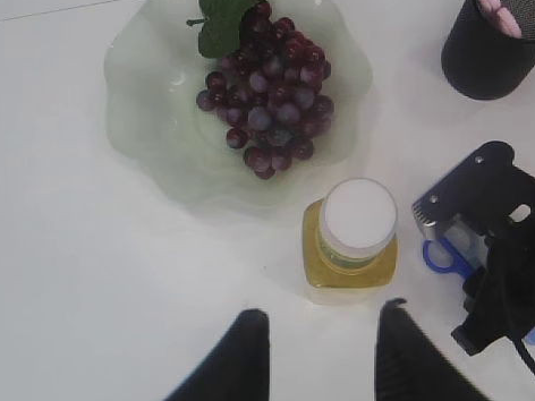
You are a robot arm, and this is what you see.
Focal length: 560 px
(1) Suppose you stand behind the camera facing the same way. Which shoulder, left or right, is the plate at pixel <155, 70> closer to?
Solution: Left.
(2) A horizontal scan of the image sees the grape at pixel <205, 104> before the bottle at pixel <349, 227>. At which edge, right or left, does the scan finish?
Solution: Right.
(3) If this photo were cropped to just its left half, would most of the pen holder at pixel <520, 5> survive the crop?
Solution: No.
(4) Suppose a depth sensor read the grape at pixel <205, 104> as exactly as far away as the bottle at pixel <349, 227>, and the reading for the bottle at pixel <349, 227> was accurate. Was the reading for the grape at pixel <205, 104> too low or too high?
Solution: Too low.
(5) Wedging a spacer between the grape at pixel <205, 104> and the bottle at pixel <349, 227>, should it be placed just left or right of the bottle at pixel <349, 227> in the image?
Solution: Left.
